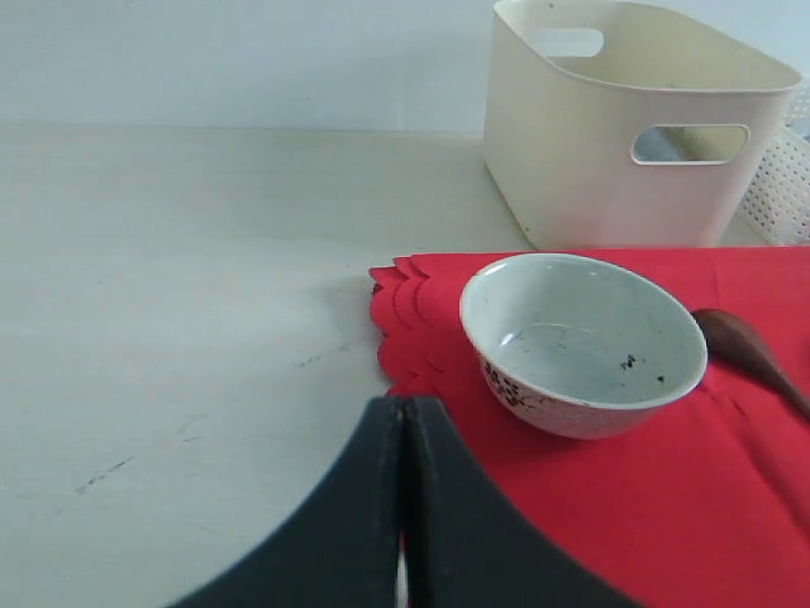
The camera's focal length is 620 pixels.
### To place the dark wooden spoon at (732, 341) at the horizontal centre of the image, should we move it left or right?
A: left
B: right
A

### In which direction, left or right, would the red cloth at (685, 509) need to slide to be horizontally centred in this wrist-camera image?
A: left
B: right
A

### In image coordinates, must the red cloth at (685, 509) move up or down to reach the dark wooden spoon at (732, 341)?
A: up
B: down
A

